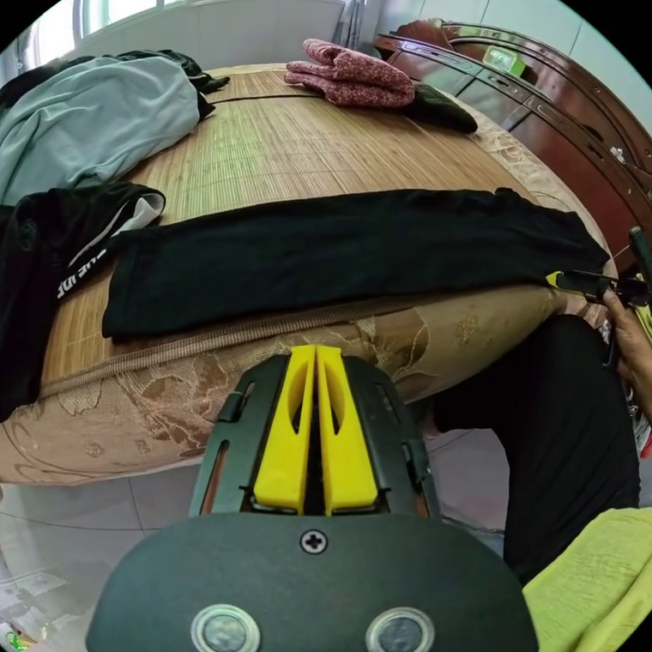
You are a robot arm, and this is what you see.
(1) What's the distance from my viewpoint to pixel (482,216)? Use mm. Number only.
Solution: 353
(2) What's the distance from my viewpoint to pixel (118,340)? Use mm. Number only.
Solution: 178
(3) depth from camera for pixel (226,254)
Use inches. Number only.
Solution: 8.9
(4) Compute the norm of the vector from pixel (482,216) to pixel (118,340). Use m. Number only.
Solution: 0.538
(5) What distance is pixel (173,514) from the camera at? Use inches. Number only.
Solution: 19.7
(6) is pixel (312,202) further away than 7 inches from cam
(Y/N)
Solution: Y
